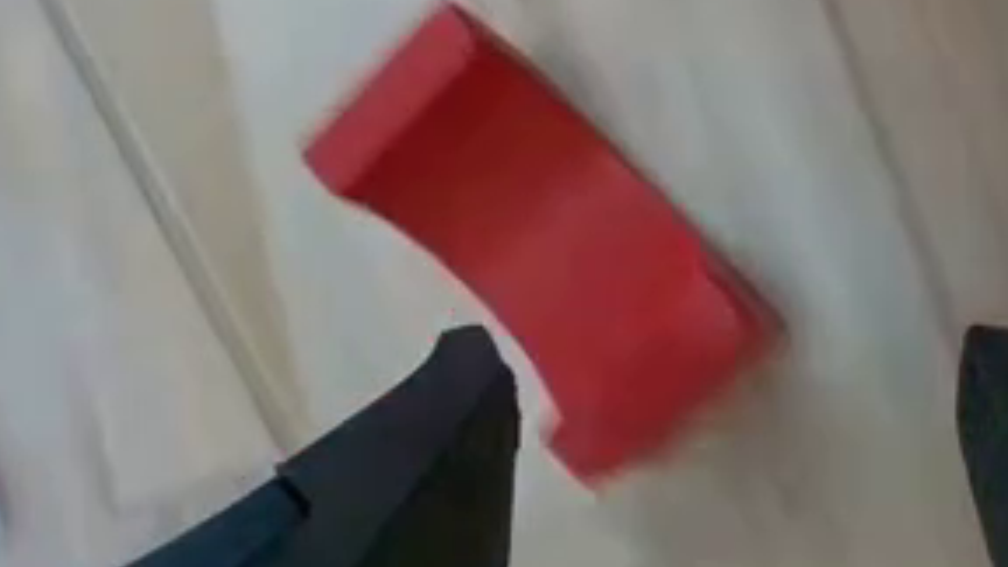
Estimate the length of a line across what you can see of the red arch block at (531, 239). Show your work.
Real size ≈ 6.2 cm
Edge pixels: (374, 68), (695, 416)
Size in the image = √((695 - 374)² + (416 - 68)²) = 473 px
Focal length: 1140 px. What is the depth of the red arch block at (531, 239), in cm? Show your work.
Depth = focal length × real size / size in the image = 1140 × 6.2 / 473 = 14.9 cm
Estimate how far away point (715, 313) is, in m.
0.136
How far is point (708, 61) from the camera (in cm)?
17.1
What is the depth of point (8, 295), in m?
0.199
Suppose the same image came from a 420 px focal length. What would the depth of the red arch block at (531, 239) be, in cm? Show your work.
Depth = focal length × real size / size in the image = 420 × 6.2 / 473 = 5.5 cm
